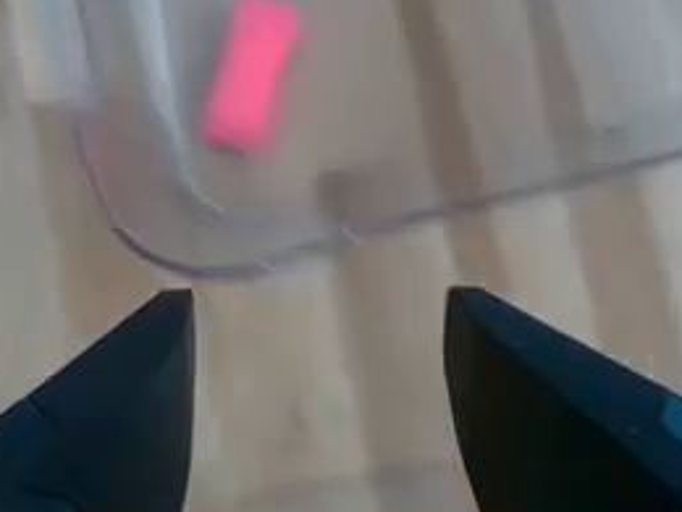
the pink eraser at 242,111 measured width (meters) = 0.022
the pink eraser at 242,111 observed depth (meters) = 0.295
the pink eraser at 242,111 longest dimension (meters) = 0.054
